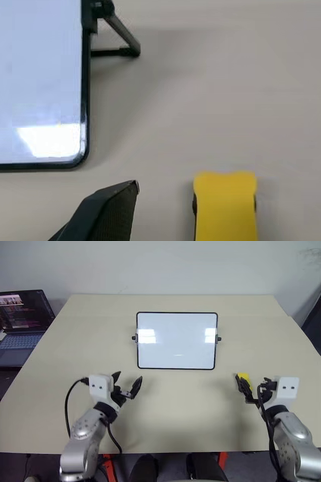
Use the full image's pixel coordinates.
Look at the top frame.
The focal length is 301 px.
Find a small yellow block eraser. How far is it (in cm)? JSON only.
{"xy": [227, 233], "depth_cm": 16.0}
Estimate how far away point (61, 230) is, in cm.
6.8
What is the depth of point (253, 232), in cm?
15.9
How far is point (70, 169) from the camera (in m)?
0.204
